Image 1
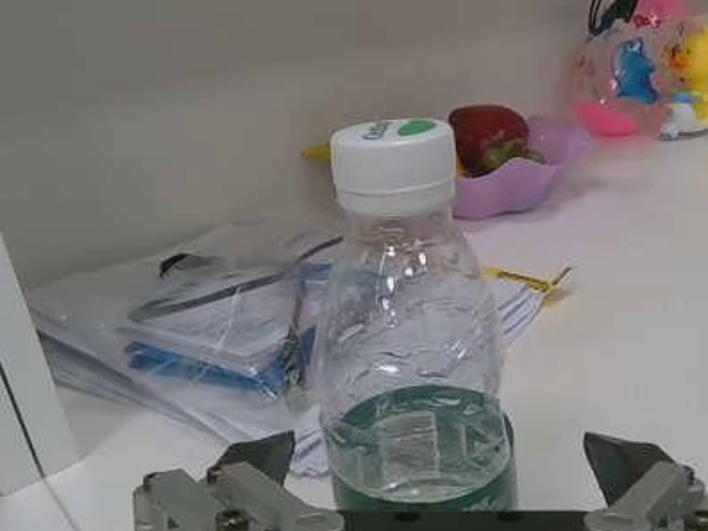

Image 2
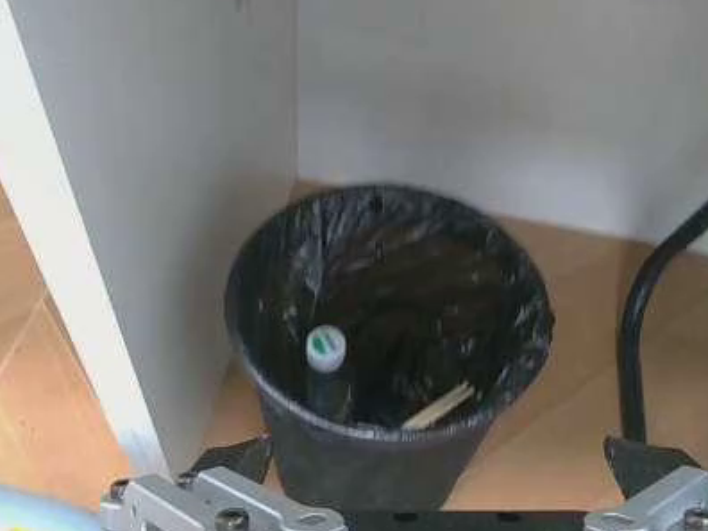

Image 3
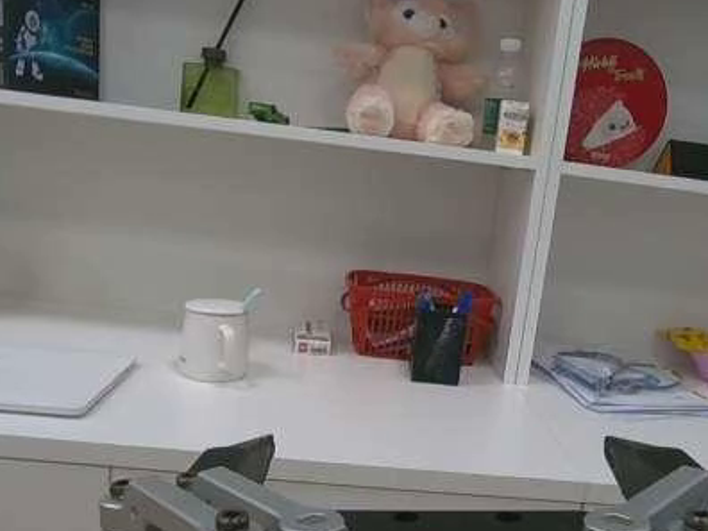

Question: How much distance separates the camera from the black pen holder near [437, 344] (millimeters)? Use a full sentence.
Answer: Looking through the camera, the black pen holder near [437, 344] is about 1013 millimetres away.

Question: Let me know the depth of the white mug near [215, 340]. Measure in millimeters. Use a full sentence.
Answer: From the lens, the white mug near [215, 340] is about 916 millimetres away.

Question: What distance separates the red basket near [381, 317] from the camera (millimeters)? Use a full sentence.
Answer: From the lens, the red basket near [381, 317] is about 1109 millimetres away.

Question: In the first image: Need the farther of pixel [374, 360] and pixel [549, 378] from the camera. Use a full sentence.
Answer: Between pixel [549, 378] and pixel [374, 360], the one that lies farther from the camera is pixel [549, 378].

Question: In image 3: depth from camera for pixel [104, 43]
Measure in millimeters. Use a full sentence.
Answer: Looking through the camera, pixel [104, 43] is about 1207 millimetres away.

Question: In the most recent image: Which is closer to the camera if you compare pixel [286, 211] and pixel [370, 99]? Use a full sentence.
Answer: When pixel [286, 211] and pixel [370, 99] are compared by distance to the camera, the closer is pixel [370, 99].

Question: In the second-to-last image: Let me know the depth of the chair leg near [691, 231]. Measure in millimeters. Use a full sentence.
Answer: The estimated depth of the chair leg near [691, 231] from the camera is 745 millimetres.

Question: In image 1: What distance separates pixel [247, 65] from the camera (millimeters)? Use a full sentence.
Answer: The estimated depth of pixel [247, 65] from the camera is 630 millimetres.

